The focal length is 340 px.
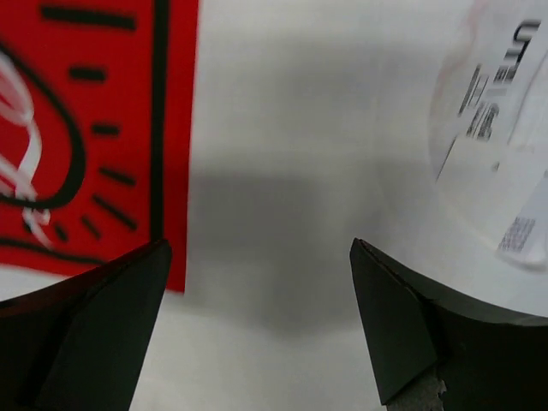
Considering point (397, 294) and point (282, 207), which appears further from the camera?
point (282, 207)

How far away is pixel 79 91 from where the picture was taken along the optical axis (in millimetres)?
136

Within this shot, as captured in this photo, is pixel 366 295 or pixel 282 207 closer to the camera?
pixel 366 295

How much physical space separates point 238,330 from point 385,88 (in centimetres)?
14.7

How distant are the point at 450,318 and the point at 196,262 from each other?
0.130m

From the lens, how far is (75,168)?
0.499ft

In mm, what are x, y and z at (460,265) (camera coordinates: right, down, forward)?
(94, 28, 169)

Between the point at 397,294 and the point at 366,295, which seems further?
the point at 366,295

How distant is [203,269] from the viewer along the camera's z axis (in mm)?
175

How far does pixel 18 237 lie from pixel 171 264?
0.080 metres

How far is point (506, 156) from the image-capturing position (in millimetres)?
142

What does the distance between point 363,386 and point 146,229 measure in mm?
166

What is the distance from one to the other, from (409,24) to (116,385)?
0.157 meters

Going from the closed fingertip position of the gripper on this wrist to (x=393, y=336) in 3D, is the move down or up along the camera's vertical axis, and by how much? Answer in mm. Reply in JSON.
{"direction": "down", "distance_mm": 21}

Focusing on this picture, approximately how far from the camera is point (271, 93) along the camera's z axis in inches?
5.26

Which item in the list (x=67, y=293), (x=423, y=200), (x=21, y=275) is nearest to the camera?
(x=67, y=293)

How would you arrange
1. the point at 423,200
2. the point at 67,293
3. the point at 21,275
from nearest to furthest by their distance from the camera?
the point at 67,293 < the point at 423,200 < the point at 21,275

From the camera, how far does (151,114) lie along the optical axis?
5.50 inches

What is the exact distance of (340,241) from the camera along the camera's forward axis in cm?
16.4

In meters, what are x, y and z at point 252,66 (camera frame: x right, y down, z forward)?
(-0.009, -0.056, 0.129)

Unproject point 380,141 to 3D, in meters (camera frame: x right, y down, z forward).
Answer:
(0.045, -0.029, 0.141)

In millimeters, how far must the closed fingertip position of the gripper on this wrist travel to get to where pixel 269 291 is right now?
41

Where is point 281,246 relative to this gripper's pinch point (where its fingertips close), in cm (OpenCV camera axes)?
(1.0, 0.1, 1.8)

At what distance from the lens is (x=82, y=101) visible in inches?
5.45

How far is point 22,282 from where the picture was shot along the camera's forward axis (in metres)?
0.184

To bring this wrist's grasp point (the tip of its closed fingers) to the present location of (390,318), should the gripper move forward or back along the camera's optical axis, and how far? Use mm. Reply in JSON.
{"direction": "back", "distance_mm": 47}

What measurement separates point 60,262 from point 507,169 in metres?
0.223
